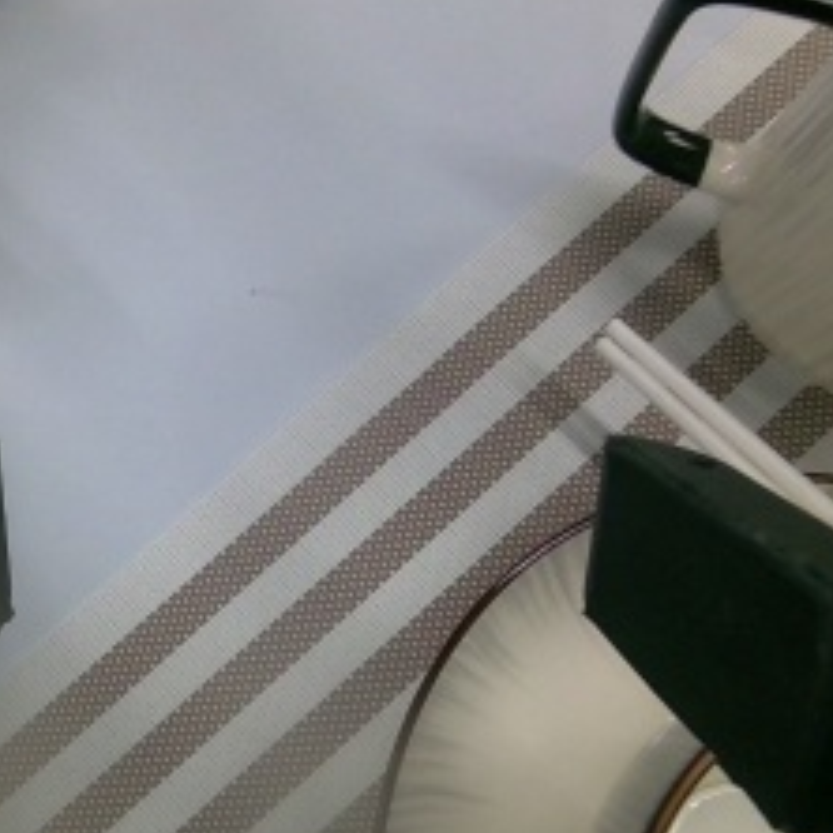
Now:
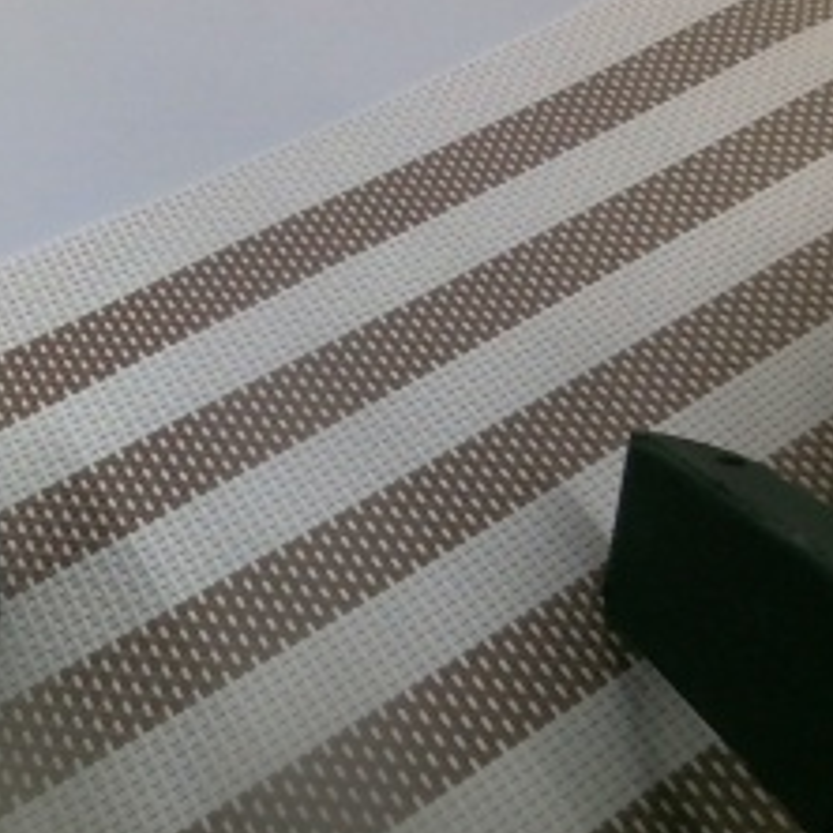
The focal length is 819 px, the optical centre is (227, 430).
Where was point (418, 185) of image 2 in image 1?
[170, 619]
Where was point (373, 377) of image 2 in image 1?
[156, 767]
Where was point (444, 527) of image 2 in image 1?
out of view
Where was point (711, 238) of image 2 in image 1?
[345, 631]
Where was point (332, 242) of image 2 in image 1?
[123, 674]
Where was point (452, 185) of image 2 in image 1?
[190, 615]
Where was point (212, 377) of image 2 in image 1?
[69, 782]
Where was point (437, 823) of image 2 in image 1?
out of view
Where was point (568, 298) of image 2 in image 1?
[261, 693]
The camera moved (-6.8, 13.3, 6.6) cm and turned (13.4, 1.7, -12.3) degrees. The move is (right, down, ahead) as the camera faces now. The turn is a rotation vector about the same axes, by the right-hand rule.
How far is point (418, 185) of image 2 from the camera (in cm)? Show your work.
Match in image 1: (170, 619)
Lens distortion: small
With the camera's turn undone = (170, 619) rotated by (-13.4, -1.7, 12.3) degrees = (75, 814)
Disparity in y = 814 - 185 = 629 px
Pixels from centre = 814 - 430 = 384 px
Depth = (focal length × move down - pixels from centre × move ahead) / disparity = (819 × 13.3 - 384 × 6.6) / 629 = (10892.7 - 2534.4) / 629 = 8358.3 / 629 = 13.3 cm
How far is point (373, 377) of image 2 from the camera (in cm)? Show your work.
Match in image 1: (156, 767)
Lens distortion: small
With the camera's turn undone = (156, 767) rotated by (-13.4, -1.7, 12.3) degrees = (17, 990)
Disparity in y = 990 - 377 = 613 px
Pixels from centre = 990 - 430 = 560 px
Depth = (focal length × move down - pixels from centre × move ahead) / disparity = (819 × 13.3 - 560 × 6.6) / 613 = (10892.7 - 3696) / 613 = 7196.7 / 613 = 11.7 cm
